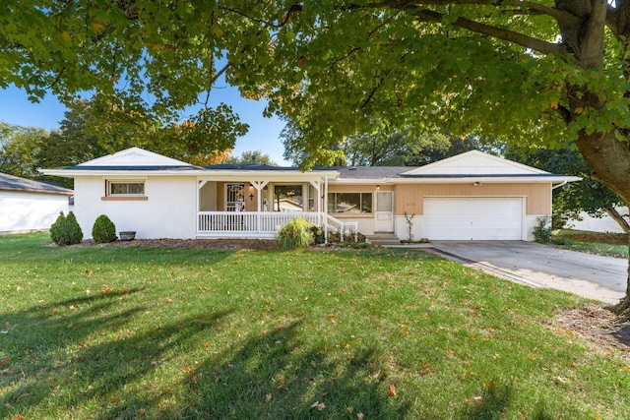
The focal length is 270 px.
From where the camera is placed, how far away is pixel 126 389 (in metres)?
2.38

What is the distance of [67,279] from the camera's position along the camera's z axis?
546 cm

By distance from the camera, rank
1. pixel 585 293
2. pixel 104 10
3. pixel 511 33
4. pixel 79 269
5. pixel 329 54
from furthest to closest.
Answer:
pixel 79 269
pixel 585 293
pixel 329 54
pixel 511 33
pixel 104 10

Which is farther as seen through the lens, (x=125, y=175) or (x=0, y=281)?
(x=125, y=175)

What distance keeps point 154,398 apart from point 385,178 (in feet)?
36.0

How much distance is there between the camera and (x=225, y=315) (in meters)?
3.90

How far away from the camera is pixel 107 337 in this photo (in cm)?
325

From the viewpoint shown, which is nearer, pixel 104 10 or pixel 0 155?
pixel 104 10

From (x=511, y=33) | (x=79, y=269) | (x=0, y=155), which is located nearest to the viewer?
(x=511, y=33)

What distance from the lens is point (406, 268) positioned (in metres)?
6.57

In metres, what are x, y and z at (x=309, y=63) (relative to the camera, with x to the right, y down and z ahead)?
(-0.07, -1.86, 3.42)

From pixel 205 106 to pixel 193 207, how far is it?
270 inches

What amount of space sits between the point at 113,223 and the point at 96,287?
697 centimetres

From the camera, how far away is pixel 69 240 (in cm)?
991

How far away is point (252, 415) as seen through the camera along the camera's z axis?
2084mm

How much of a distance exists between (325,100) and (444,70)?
225 centimetres

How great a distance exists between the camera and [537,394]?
7.55 ft

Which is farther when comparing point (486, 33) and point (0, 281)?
point (0, 281)

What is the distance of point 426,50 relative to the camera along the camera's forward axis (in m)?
2.86

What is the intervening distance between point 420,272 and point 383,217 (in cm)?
674

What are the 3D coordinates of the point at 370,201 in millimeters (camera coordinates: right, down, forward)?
(2653, -423, 12867)

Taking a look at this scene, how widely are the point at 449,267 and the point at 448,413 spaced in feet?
16.7

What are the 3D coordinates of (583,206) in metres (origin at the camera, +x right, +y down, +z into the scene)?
(13.87, -0.20, 13.95)
